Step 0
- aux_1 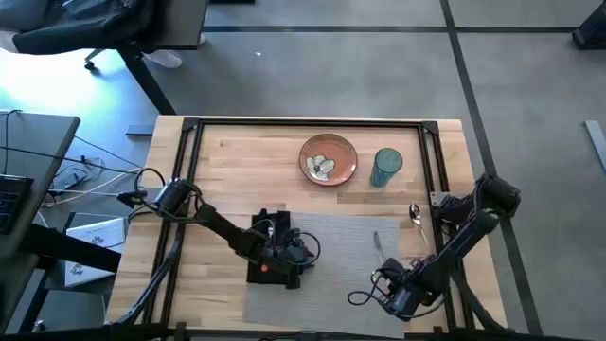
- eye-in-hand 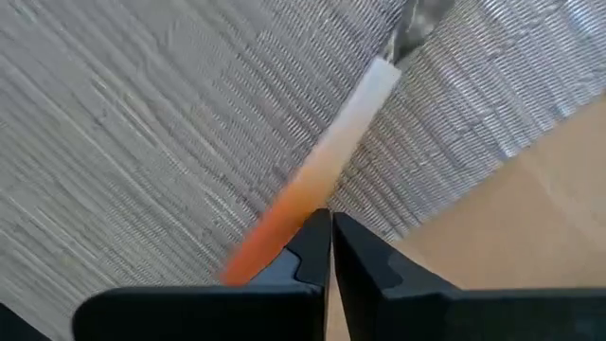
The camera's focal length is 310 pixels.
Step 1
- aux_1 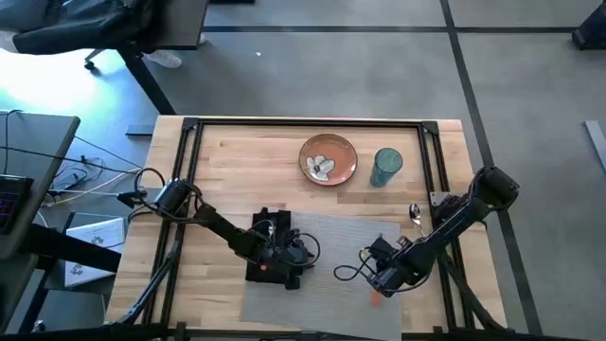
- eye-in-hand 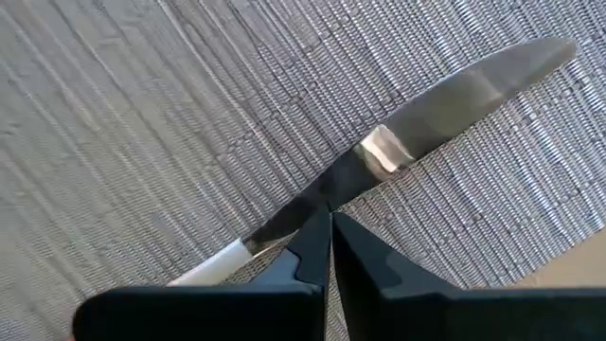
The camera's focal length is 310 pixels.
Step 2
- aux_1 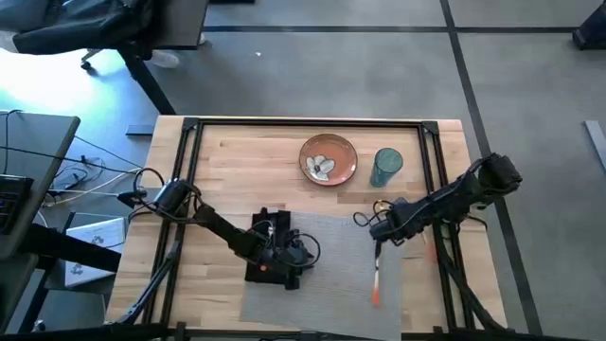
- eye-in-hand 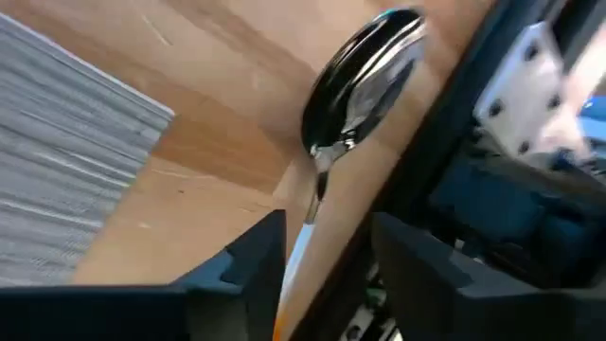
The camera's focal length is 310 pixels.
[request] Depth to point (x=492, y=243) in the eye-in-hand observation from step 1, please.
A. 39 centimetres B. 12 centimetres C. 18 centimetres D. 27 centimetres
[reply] B
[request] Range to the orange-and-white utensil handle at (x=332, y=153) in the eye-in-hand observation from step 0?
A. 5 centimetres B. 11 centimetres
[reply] B
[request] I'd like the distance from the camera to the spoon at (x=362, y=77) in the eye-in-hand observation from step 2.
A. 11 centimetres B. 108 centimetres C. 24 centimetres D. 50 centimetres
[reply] A
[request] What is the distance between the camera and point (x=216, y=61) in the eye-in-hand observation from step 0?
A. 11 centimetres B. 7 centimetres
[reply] A
